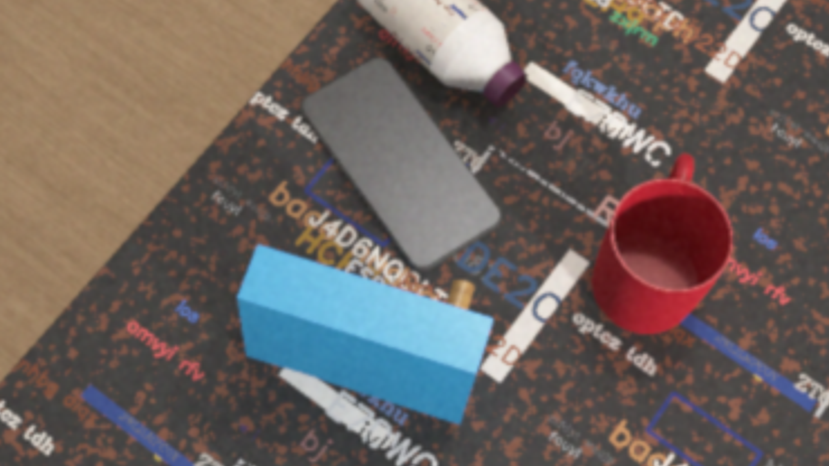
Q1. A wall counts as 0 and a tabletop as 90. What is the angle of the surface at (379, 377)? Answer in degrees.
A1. 0

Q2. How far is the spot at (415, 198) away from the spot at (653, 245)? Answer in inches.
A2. 6

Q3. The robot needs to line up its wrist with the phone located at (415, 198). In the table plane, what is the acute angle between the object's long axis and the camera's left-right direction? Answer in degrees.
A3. 56

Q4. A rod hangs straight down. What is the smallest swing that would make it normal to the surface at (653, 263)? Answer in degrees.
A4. 0

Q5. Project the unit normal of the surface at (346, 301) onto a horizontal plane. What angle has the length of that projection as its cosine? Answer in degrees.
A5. 90

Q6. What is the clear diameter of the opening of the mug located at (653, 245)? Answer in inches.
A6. 3

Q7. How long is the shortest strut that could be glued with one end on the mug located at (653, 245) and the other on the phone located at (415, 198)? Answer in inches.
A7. 3

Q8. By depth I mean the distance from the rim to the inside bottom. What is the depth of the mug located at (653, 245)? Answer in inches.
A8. 3

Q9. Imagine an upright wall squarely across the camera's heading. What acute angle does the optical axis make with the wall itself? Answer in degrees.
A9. 23

